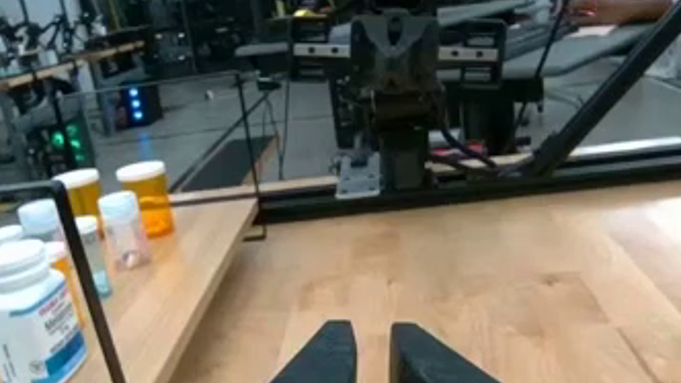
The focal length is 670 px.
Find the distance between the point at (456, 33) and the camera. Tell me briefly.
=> 582 mm from the camera.
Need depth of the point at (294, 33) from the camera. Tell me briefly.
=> About 591 mm from the camera.
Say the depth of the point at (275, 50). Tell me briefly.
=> Its depth is about 615 mm.
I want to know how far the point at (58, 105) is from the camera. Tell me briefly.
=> Approximately 4499 mm.
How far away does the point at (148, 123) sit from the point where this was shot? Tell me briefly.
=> 4731 mm or so.
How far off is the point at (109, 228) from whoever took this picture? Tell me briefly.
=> Its depth is about 549 mm.
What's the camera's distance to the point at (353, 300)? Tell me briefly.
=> About 547 mm from the camera.
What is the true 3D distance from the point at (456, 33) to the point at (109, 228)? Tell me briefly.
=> approx 336 mm
